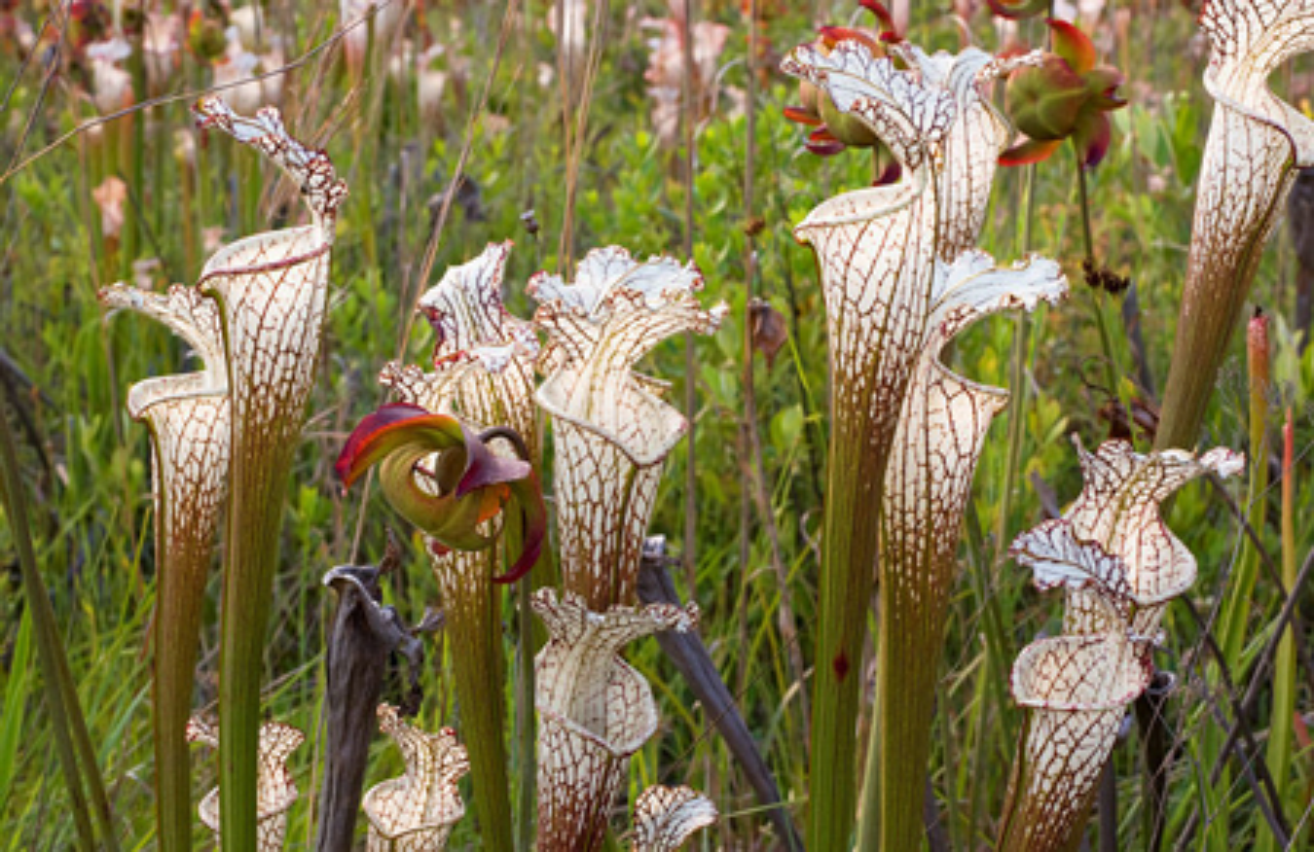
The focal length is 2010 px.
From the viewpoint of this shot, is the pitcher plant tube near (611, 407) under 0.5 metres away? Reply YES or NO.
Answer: NO
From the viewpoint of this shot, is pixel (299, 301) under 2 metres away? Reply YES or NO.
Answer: YES
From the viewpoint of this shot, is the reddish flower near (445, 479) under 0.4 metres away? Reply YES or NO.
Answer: NO
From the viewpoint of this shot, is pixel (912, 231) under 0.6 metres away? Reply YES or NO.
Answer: NO
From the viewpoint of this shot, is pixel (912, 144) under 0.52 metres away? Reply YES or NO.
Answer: NO
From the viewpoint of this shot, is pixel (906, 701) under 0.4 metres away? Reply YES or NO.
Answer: NO
